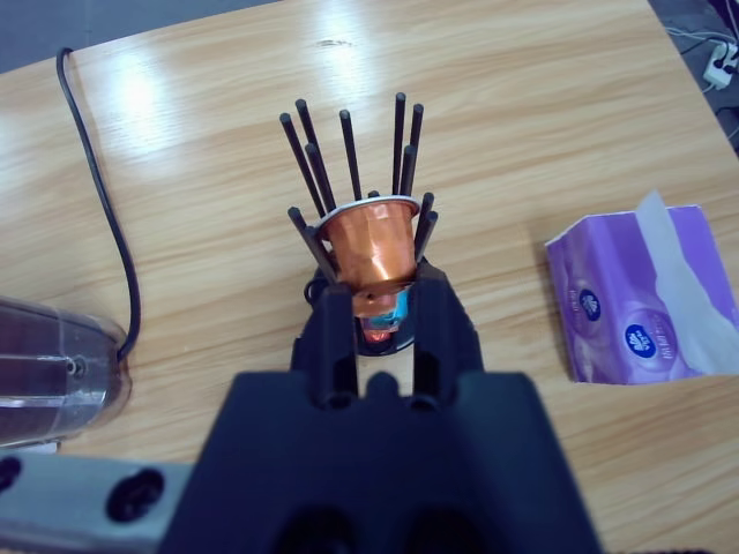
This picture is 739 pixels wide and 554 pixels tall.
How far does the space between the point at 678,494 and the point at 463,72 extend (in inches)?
16.92

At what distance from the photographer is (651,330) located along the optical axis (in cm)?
22.9

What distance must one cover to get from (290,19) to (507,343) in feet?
1.342

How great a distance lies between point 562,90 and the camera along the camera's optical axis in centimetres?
35.2

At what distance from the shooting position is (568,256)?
0.890ft

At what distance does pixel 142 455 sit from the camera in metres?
0.272

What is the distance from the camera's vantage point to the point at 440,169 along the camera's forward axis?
33.1 cm

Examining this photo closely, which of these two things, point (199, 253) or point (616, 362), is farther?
point (199, 253)

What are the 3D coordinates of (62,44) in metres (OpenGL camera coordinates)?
(-1.276, 1.005, -1.308)

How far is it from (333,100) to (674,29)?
1861 millimetres

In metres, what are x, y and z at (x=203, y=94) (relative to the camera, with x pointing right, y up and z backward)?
(-0.180, 0.204, -0.349)

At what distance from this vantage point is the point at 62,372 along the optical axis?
0.736ft

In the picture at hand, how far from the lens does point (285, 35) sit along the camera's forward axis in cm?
36.7

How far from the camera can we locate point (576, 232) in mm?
257

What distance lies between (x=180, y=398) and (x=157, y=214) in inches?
6.73

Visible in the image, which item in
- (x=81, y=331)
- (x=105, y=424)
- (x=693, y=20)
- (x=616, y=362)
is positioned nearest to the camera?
(x=616, y=362)

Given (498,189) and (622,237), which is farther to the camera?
(498,189)
